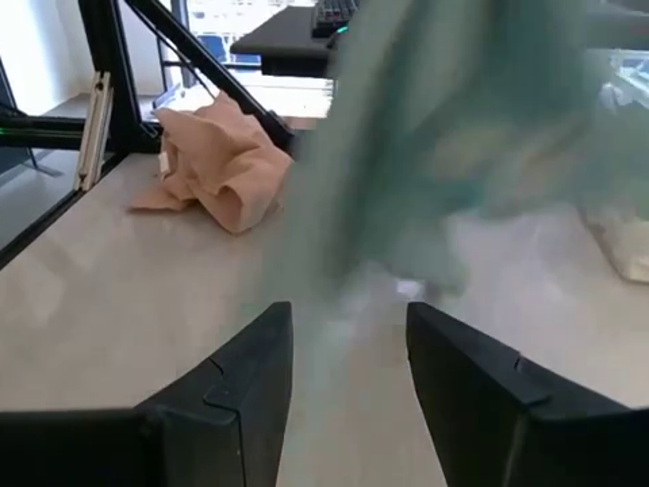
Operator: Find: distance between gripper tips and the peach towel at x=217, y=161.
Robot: 37.5 centimeters.
